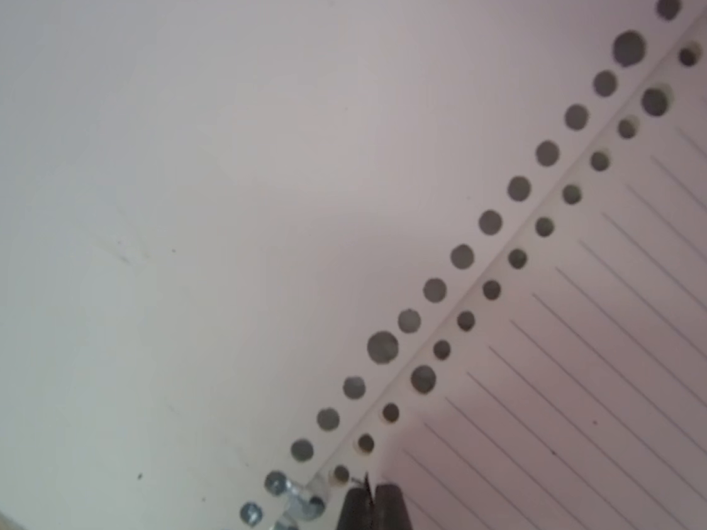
Input: So is the spot at x=55, y=282 further from the camera than 2 inches, would you say?
Output: Yes
Input: How far would I have to move to get from the spot at x=183, y=376 to the spot at x=141, y=67 in a straight line? Use inches. Roughly is fine. Leave out the unit.
Output: 3
Input: Give me the depth of the spot at x=471, y=97. Use inches. Roughly is fine. Leave out the unit.
Output: 4
